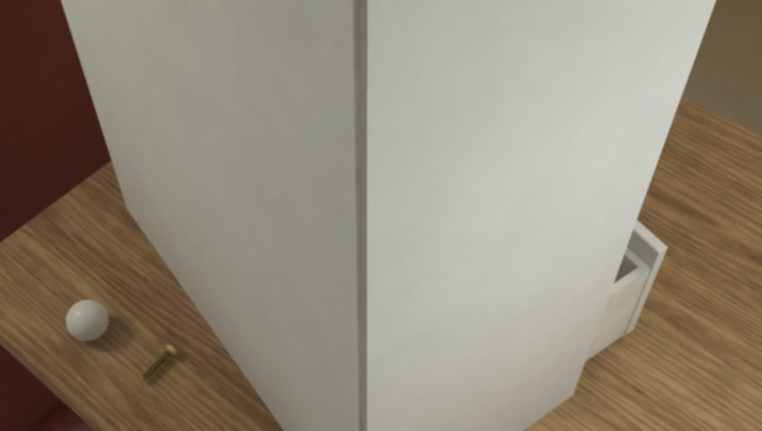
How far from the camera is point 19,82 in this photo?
4.051 feet

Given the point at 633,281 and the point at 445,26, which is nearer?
the point at 445,26

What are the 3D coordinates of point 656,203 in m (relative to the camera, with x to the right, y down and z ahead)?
(0.330, -0.015, 1.140)

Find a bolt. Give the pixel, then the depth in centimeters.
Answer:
[159, 362], 98.7 centimeters

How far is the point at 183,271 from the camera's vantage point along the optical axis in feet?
3.299

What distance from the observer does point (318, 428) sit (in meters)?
0.818

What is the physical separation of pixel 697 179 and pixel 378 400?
64.8 centimetres

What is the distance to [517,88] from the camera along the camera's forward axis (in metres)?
0.507

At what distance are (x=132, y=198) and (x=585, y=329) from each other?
517mm

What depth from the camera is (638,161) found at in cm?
67.3

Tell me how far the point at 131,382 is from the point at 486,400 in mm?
384

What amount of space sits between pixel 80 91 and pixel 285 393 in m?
0.664

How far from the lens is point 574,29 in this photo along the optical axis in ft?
1.647

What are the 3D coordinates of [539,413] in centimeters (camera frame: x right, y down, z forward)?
(15.8, 19.8, 95.0)

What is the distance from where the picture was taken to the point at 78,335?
3.244 ft

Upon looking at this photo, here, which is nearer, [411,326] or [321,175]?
[321,175]

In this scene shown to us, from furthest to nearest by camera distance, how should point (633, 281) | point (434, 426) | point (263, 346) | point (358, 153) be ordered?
1. point (633, 281)
2. point (263, 346)
3. point (434, 426)
4. point (358, 153)

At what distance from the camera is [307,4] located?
431 mm
